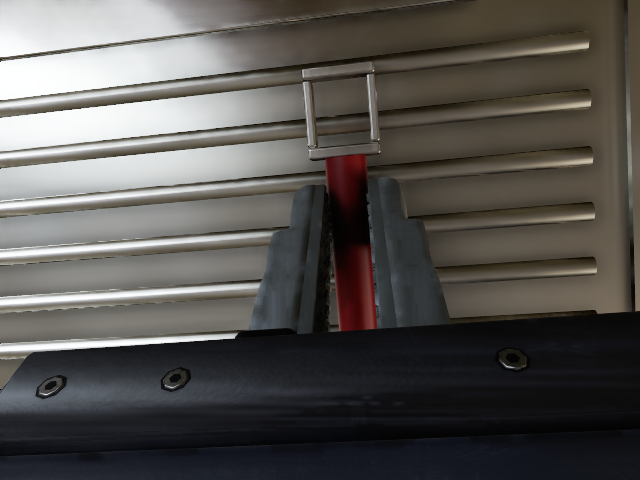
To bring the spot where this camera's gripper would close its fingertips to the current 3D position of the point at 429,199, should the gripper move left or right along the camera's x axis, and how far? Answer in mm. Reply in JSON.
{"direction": "right", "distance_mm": 38}

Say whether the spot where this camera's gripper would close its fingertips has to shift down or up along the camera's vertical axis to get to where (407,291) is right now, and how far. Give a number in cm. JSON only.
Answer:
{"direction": "down", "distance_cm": 2.2}

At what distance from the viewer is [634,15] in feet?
0.63

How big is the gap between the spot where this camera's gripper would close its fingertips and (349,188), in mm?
10

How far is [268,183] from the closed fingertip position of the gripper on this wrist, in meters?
0.06

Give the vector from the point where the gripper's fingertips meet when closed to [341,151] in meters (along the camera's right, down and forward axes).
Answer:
(-0.003, -0.018, -0.006)

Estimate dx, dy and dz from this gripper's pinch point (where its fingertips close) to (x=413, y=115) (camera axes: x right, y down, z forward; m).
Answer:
(0.030, -0.042, 0.040)

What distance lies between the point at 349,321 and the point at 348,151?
0.06 meters

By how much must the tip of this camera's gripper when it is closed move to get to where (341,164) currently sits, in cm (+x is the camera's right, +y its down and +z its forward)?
(-0.3, -1.3, -0.9)

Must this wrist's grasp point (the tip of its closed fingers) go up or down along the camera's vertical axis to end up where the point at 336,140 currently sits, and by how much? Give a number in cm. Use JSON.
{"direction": "up", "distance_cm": 3.3}

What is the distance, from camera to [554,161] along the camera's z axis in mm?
200

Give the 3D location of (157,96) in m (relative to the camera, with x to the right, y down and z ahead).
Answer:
(-0.073, -0.065, 0.215)

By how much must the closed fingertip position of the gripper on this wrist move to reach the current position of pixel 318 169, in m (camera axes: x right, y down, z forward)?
(-0.011, -0.020, 0.050)

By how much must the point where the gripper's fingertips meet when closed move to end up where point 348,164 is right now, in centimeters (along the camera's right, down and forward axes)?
(-0.1, -1.3, -0.9)

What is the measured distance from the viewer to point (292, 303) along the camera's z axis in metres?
0.10

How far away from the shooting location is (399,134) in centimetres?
20.8

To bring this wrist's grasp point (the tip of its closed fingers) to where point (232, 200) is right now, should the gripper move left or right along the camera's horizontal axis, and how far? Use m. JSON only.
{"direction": "left", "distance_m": 0.050}

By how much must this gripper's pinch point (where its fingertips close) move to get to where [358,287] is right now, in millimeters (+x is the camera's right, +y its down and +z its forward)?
(3, 27, -5)
